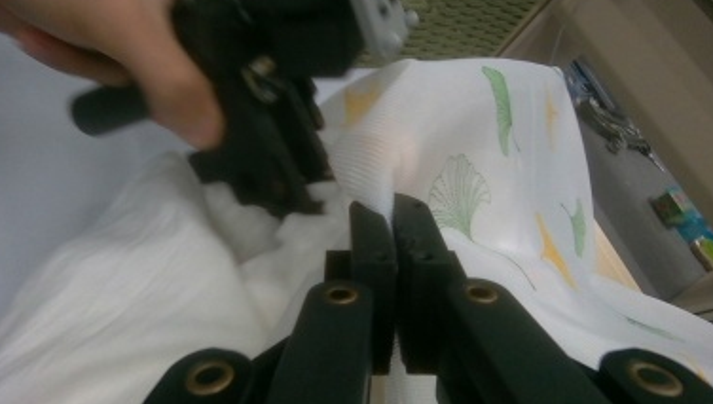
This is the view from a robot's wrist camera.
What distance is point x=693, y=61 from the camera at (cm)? 132.1
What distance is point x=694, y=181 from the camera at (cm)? 136.1
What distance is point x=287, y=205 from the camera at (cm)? 18.7
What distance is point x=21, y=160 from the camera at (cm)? 23.5
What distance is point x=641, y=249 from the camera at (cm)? 177.3
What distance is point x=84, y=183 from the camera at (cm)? 24.3
